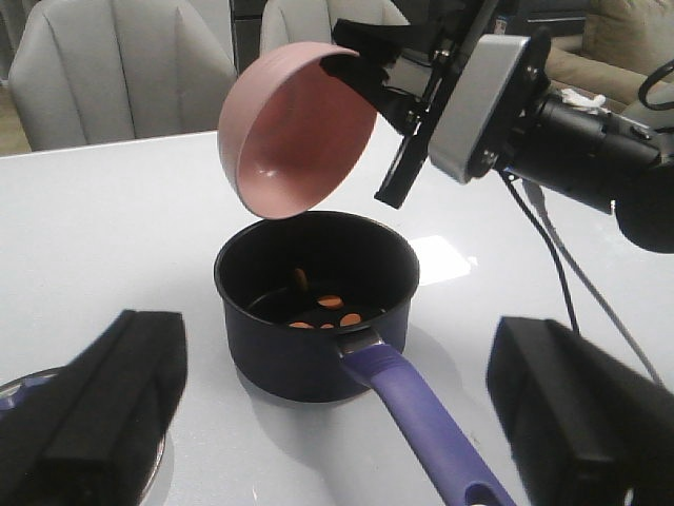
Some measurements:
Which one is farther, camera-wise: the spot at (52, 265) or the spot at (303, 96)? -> the spot at (52, 265)
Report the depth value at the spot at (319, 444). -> 38.4 centimeters
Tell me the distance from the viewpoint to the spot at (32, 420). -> 7.1 centimeters
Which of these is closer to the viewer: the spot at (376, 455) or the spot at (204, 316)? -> the spot at (376, 455)
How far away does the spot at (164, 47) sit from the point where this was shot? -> 120.7 centimeters
